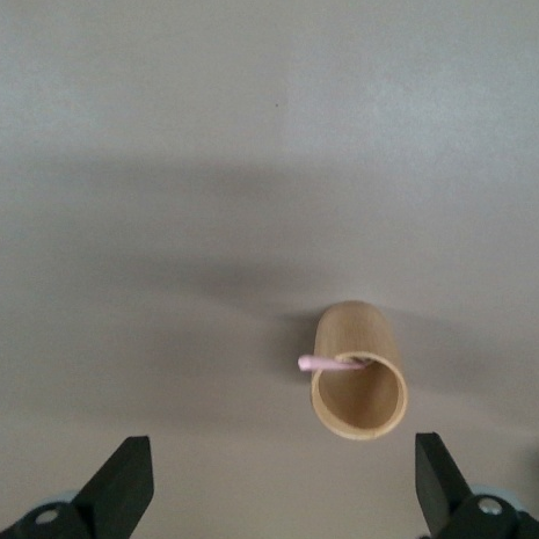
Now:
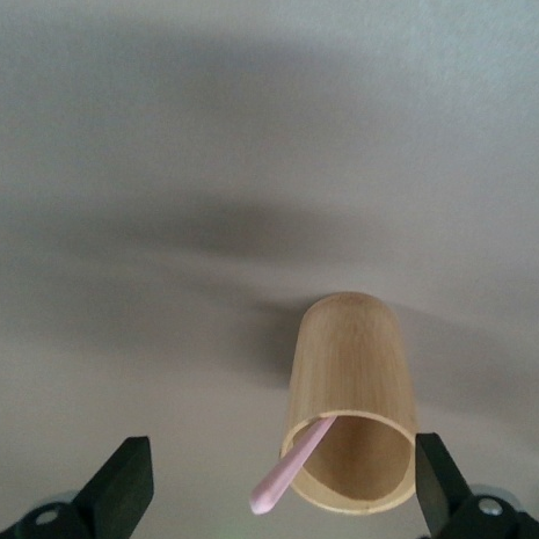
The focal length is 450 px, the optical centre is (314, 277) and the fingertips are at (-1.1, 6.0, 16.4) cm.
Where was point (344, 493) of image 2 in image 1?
[357, 425]
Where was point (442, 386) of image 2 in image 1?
[426, 370]
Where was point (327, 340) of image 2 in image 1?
[336, 325]
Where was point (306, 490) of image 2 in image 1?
[328, 421]
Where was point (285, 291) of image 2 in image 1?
[299, 305]
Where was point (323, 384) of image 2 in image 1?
[336, 347]
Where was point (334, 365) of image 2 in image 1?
[341, 334]
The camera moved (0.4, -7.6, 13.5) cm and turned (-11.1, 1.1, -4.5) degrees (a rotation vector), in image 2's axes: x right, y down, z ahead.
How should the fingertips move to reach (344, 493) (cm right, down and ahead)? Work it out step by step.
Match in image 1: (357, 425)
Lens distortion: small
With the camera's turn undone = (357, 425) rotated by (11.1, -1.1, 4.5) degrees = (339, 335)
Shift in y = 335 − 493 = -158 px
Pixels from centre = 335 − 277 = 58 px
Depth = (focal length × move down − pixels from centre × move ahead) ÷ shift = (450 × (-7.6) − 58 × 13.5) ÷ (-158) = (-3420 − 783) ÷ (-158) = -4203 ÷ (-158) = 26.6 cm
Right of the camera = (x − centre x) × depth ÷ focal length = (344 − 314) × 26.6 ÷ 450 = 1.8 cm
Down from the camera = (y − centre y) × depth ÷ focal length = (493 − 277) × 26.6 ÷ 450 = 12.8 cm
From the fingertips = (right, down, depth) − fingertips = (1.8, 12.8, 26.6) − (-1.1, 6.0, 16.4) = (2.9, 6.8, 10.2) cm
Between the fingers? no
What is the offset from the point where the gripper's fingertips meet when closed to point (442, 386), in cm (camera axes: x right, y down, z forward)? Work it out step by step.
Match in image 1: (426, 370)
Lens distortion: small
With the camera's turn undone = (426, 370) rotated by (11.1, -1.1, 4.5) degrees = (410, 289)
Shift in y = 289 − 386 = -97 px
Pixels from centre = 289 − 277 = 12 px
Depth = (focal length × move down − pixels from centre × move ahead) ÷ shift = (450 × (-7.6) − 12 × 13.5) ÷ (-97) = (-3420 − 162) ÷ (-97) = -3582 ÷ (-97) = 36.9 cm
Right of the camera = (x − centre x) × depth ÷ focal length = (442 − 314) × 36.9 ÷ 450 = 10.5 cm
Down from the camera = (y − centre y) × depth ÷ focal length = (386 − 277) × 36.9 ÷ 450 = 8.9 cm
From the fingertips = (right, down, depth) − fingertips = (10.5, 8.9, 36.9) − (-1.1, 6.0, 16.4) = (11.6, 2.9, 20.5) cm
Between the fingers? no
